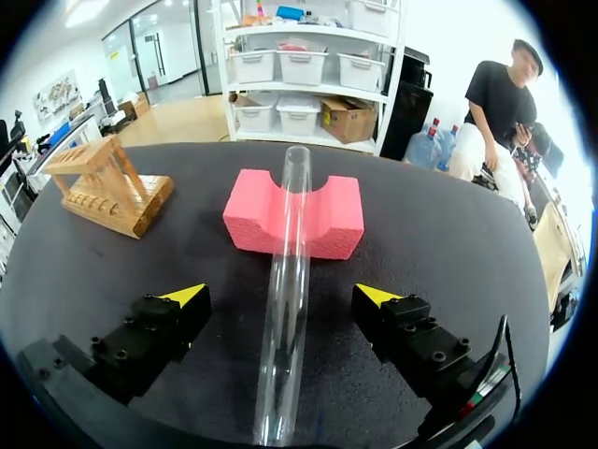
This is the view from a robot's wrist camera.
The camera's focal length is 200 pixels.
- Out of the surface at (282, 62) and the pink foam block at (326, 219), which is closer in?
= pink foam block at (326, 219)
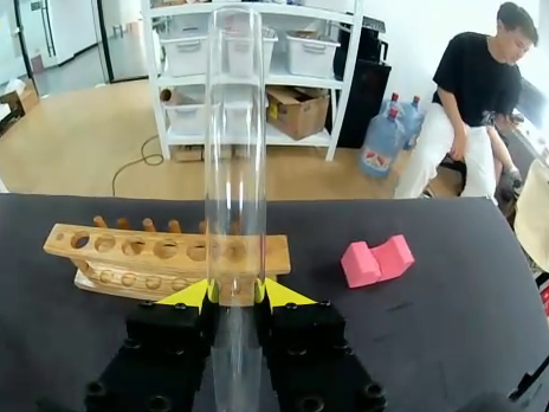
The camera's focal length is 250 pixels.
- Out of the small pink block at (380, 257) and the surface at (172, 20), which is closer in?
= small pink block at (380, 257)
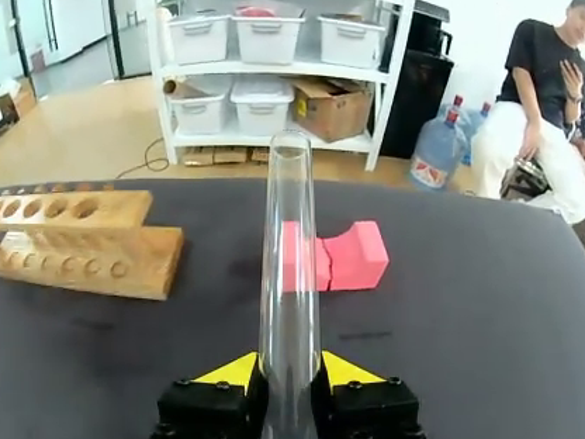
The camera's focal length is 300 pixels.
- Out of the pink block at (345, 259) and the test tube at (286, 244), which is closer in?
= test tube
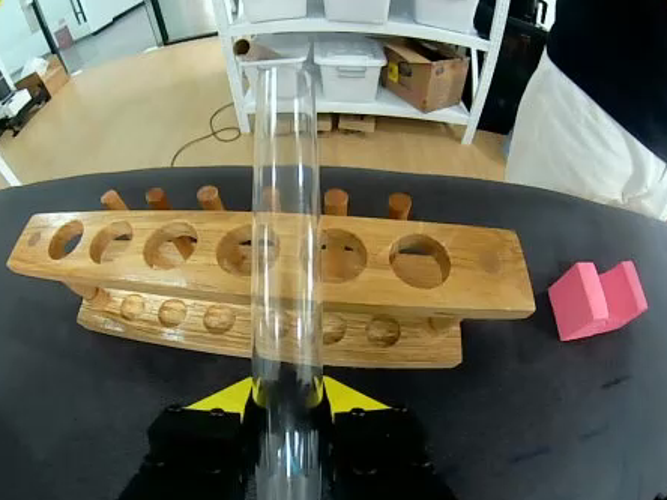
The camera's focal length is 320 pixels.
- Out of the surface at (277, 24) and the wooden rack at (466, 287), which is closer in?
= wooden rack at (466, 287)
